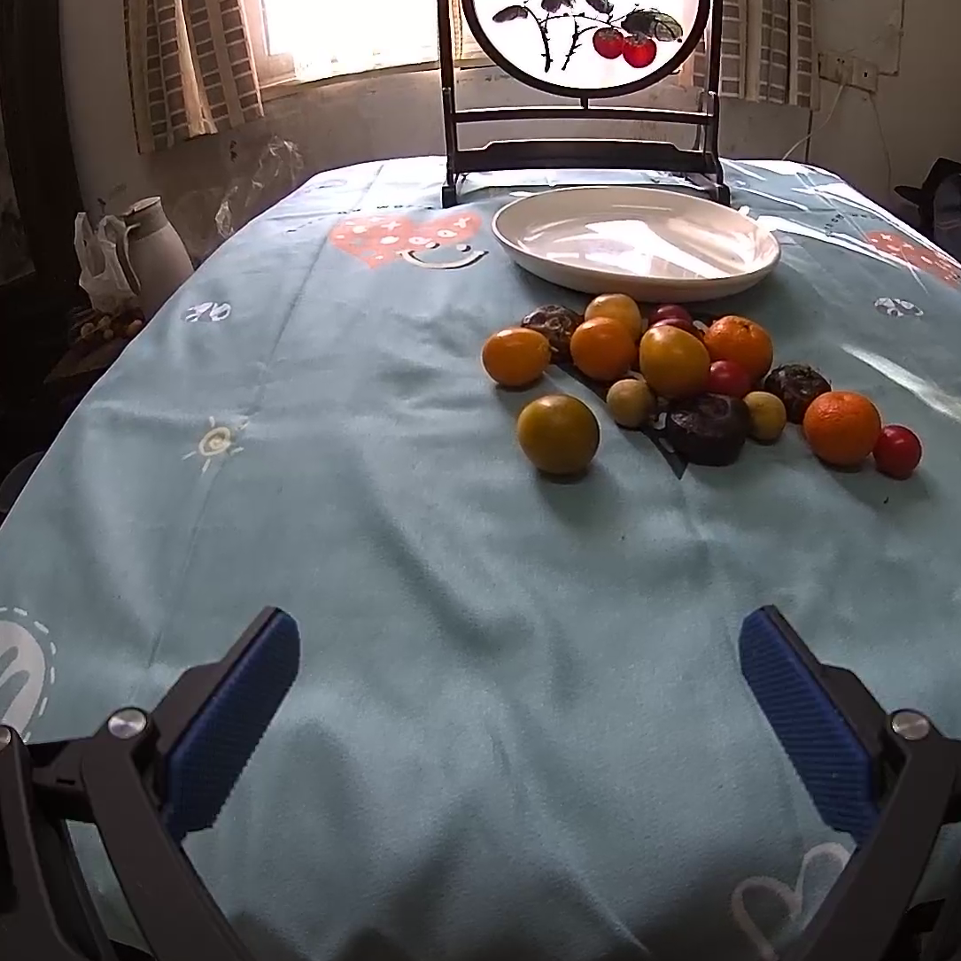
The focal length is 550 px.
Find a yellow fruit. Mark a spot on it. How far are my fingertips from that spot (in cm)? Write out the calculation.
Where the fingertips would meet: at (516, 596), depth ~ 13.1 cm
Yellow fruit: at (559, 434), depth ~ 25.1 cm
Ahead = object depth - fingertip depth = 25.1 - 13.1 = 12.0 cm
Right of the fingertips ~ 2.0 cm
Down from the fingertips ~ -4.4 cm
Straight-line distance = sqrt(ahead**2 + right**2 + down**2) = sqrt(12.0**2 + 2.0**2 + (-4.4)**2) = 12.9 cm
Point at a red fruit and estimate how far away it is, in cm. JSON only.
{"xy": [898, 446], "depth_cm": 24.5}
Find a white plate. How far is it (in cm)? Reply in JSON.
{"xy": [598, 238], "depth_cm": 48.3}
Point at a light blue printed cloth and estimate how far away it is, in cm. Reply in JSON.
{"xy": [519, 786], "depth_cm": 15.1}
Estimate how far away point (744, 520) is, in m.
0.239
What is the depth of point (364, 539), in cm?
23.9
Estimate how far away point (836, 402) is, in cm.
25.4
